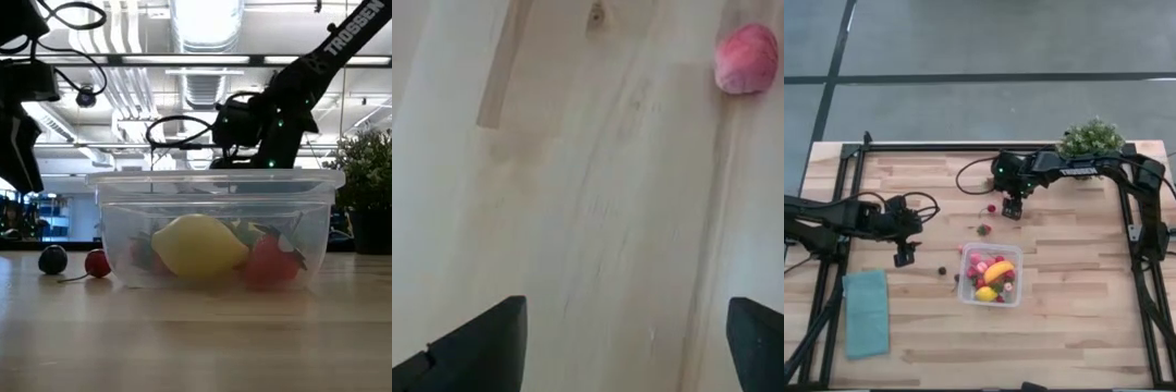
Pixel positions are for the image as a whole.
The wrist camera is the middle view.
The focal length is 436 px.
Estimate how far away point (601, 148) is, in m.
0.206
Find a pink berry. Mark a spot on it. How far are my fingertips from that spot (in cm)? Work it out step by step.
Where the fingertips would meet: pixel (629, 315), depth ≈ 11.0 cm
Pink berry: pixel (745, 59), depth ≈ 18.1 cm
Ahead = object depth − fingertip depth = 18.1 − 11.0 = 7.1 cm
Right of the fingertips ≈ 5.6 cm
Down from the fingertips ≈ -9.5 cm
Total distance = √(ahead² + right² + down²) = √(7.1² + 5.6² + (-9.5)²) = 13.1 cm
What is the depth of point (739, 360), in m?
0.100
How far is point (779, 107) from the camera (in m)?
0.197
